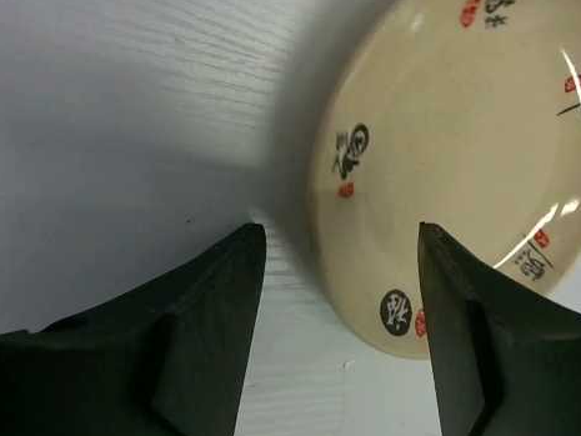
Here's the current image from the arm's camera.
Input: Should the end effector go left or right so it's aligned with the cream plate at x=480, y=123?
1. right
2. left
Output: 1
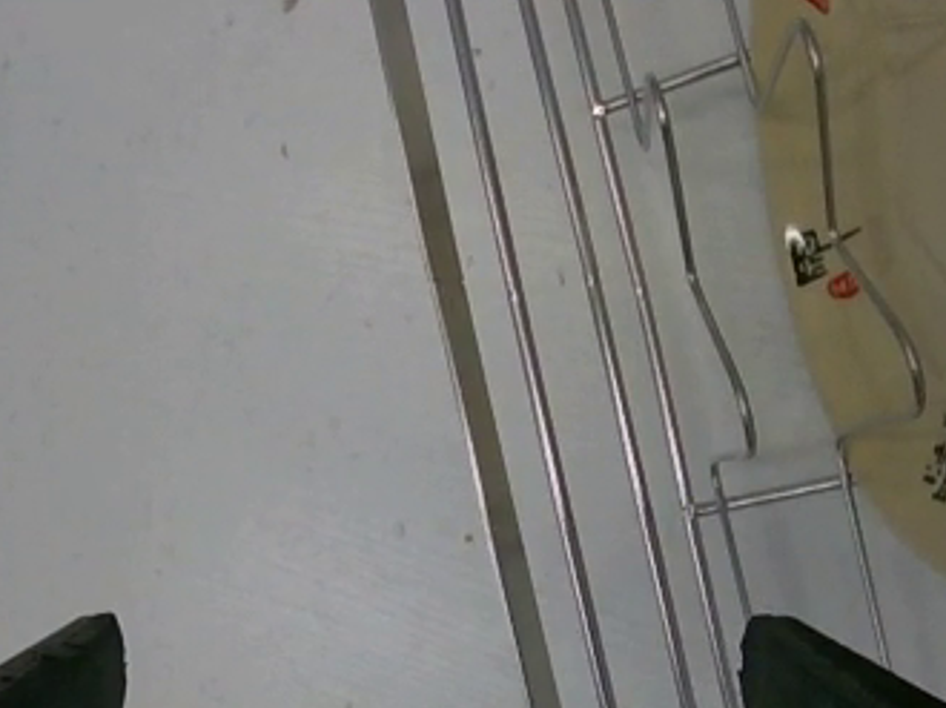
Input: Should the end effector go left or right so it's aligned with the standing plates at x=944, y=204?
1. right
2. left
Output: 1
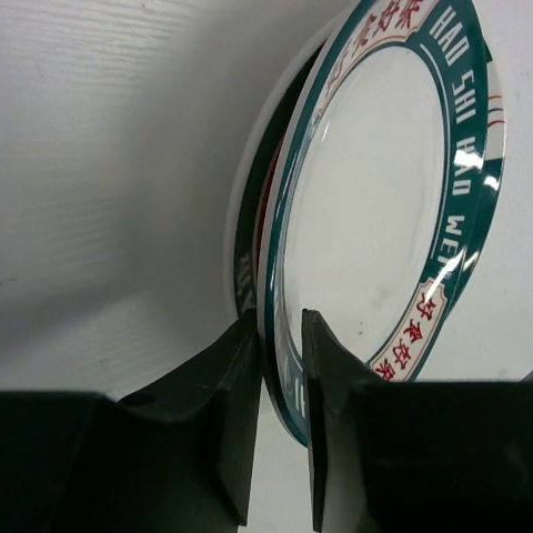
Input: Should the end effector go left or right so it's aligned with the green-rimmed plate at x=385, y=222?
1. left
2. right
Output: 2
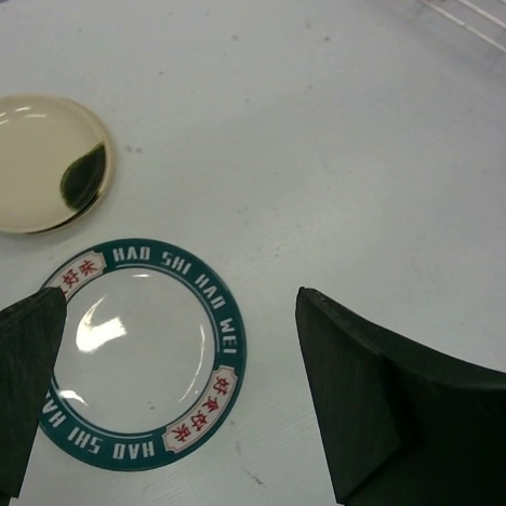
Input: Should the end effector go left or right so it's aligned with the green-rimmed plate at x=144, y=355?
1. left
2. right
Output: 1
